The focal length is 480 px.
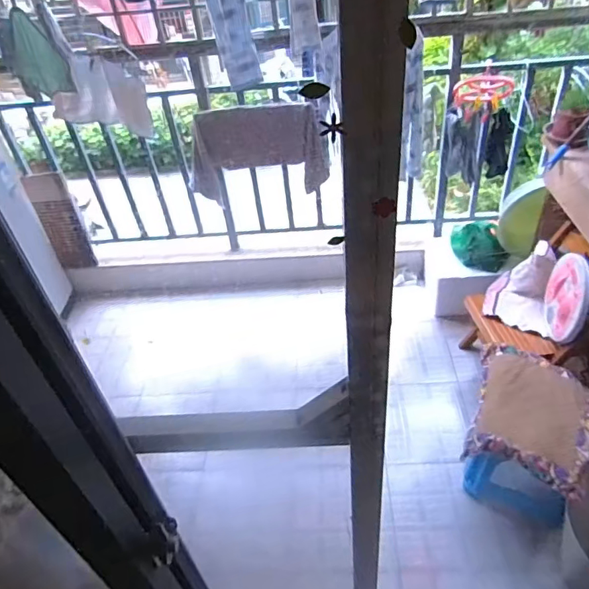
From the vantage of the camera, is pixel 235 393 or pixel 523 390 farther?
pixel 235 393

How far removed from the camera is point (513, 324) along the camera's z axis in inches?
68.85

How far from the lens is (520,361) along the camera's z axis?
58.96 inches

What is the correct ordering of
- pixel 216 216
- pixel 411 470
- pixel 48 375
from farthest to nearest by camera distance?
pixel 216 216, pixel 411 470, pixel 48 375

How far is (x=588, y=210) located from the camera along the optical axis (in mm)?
1495

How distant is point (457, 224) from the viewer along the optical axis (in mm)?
2117

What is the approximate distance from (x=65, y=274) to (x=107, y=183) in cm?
54.3

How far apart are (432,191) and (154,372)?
1.572 meters

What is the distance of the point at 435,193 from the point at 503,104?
0.483m

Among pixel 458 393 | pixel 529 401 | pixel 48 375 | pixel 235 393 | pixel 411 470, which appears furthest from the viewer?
pixel 235 393

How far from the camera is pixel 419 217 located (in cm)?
229.0

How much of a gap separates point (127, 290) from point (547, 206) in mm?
2088

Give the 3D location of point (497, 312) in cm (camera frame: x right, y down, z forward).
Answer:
(76.5, 5.9, 180.5)

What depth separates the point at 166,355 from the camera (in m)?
2.379

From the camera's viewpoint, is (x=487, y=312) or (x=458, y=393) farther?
(x=458, y=393)

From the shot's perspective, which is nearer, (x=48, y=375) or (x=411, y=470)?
(x=48, y=375)

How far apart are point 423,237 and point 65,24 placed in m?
1.805

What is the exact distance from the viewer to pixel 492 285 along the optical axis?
6.104 feet

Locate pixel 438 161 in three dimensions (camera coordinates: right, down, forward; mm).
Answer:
(629, -582, 2023)

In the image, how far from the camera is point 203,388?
2.199 meters

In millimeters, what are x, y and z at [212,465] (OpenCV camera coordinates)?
(-293, 601, 1802)

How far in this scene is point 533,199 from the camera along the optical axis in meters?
1.843

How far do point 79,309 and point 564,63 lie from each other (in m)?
2.596
